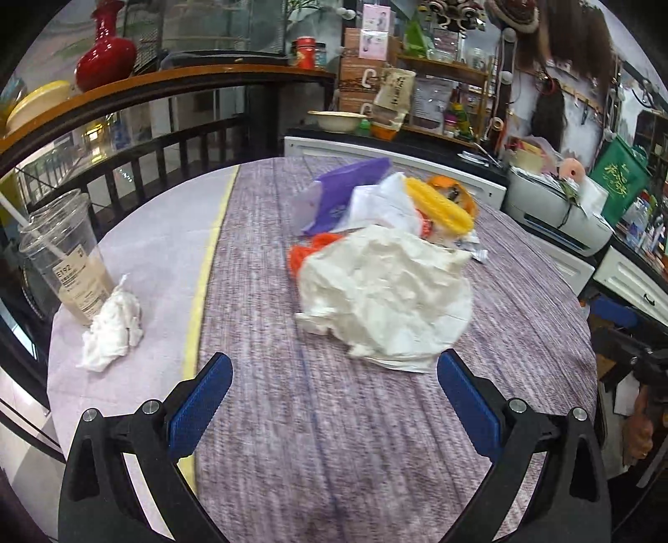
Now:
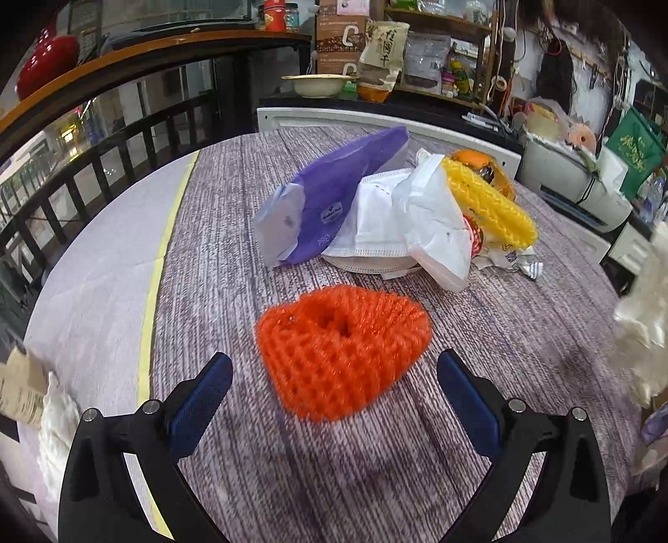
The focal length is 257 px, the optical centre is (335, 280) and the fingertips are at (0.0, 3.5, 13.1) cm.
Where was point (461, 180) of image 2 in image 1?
[419, 189]
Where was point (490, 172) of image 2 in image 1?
[455, 191]
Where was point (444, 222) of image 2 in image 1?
[399, 209]
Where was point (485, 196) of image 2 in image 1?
[433, 199]
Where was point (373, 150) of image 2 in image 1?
[367, 171]
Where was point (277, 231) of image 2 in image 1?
[305, 209]
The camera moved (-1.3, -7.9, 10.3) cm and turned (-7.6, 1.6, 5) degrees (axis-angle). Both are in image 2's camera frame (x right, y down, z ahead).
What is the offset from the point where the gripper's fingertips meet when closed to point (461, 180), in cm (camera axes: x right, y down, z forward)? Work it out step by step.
Same point in image 1: (419, 189)
Lens distortion: too large to triangulate
Depth by eye ~ 17.0 cm
Right of the camera ~ 9.7 cm
Down from the camera ~ -7.7 cm
From the fingertips = (right, down, depth) - fingertips = (9.7, -7.7, 17.0) - (0.0, 3.5, 13.1) = (9.7, -11.2, 3.9) cm
If I closed now, would that point be between the fingertips? no
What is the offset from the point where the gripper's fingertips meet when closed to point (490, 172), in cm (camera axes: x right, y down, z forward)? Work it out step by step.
Same point in image 1: (455, 191)
Lens distortion: too large to triangulate
Depth by eye ~ 24.2 cm
Right of the camera ~ 18.2 cm
Down from the camera ~ -12.7 cm
From the fingertips = (right, down, depth) - fingertips = (18.2, -12.7, 24.2) - (0.0, 3.5, 13.1) = (18.2, -16.2, 11.1) cm
If I closed now, would that point be between the fingertips? no
